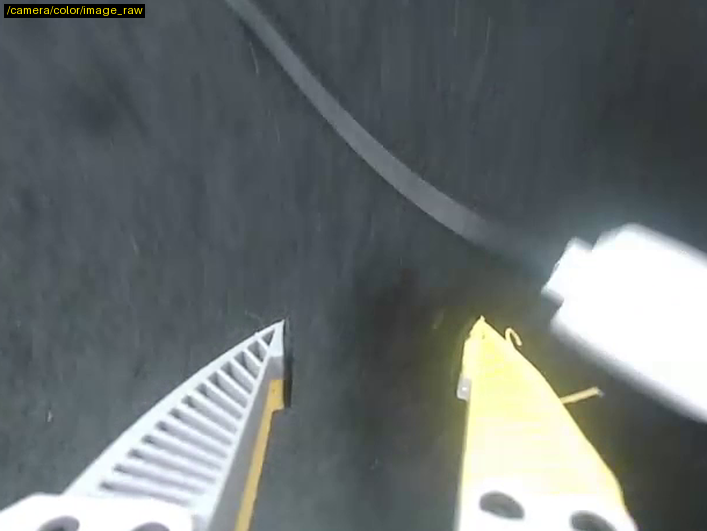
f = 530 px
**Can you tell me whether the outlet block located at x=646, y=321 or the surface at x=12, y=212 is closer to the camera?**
The outlet block located at x=646, y=321.

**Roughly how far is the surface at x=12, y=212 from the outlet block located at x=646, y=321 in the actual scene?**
18 centimetres.

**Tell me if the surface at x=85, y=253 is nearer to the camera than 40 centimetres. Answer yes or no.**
Yes.

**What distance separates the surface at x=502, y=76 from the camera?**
16 centimetres.

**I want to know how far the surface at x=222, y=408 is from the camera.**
10 centimetres.

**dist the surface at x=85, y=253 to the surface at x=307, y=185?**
7 centimetres.

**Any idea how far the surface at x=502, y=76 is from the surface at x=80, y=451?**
17 centimetres.

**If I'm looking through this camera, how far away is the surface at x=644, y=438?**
15 centimetres.

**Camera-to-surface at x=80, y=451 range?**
16 centimetres.

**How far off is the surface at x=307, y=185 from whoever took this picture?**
16 centimetres.

